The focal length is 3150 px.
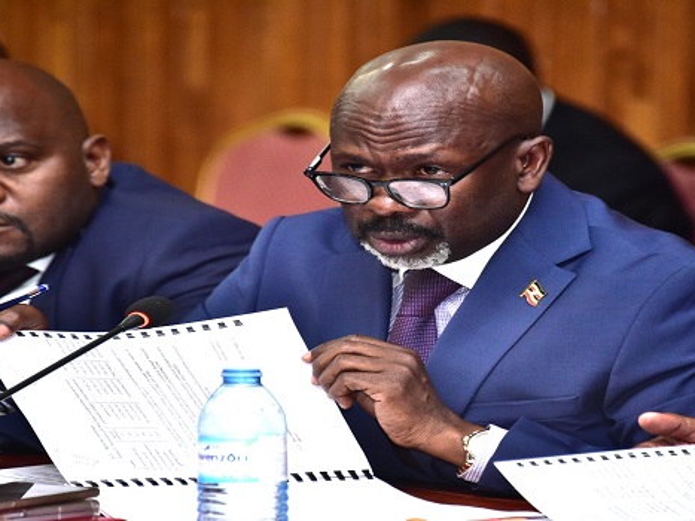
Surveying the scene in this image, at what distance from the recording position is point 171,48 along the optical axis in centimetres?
1262

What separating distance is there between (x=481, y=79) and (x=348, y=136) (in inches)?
8.8

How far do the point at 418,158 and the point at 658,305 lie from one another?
0.45 metres

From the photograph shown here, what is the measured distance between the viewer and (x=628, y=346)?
15.1ft

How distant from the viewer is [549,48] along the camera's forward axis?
11295 mm

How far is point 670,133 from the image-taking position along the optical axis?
11020 millimetres

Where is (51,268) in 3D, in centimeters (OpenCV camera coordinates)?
(-58, 2, 619)

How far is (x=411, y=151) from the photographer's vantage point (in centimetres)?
479

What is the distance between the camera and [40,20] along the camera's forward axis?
42.4ft

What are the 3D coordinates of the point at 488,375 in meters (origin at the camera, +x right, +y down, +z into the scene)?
(0.21, 0.17, 4.77)

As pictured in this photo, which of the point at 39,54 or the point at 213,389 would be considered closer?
the point at 213,389

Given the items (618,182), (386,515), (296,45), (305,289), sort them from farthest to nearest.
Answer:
(296,45)
(618,182)
(305,289)
(386,515)

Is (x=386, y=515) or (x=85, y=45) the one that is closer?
(x=386, y=515)

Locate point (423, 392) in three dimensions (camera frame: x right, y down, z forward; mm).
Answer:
(108, 188, 4496)

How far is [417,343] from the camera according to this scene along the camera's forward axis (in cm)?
499

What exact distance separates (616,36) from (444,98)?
20.9 ft

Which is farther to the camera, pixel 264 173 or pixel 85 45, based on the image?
pixel 85 45

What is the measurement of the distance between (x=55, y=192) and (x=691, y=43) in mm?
5133

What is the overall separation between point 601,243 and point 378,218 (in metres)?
0.37

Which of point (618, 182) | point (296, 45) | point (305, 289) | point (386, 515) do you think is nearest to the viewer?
point (386, 515)

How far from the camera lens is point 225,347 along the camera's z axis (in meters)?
4.54

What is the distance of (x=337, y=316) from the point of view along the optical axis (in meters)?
5.20

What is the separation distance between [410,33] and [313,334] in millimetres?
6511
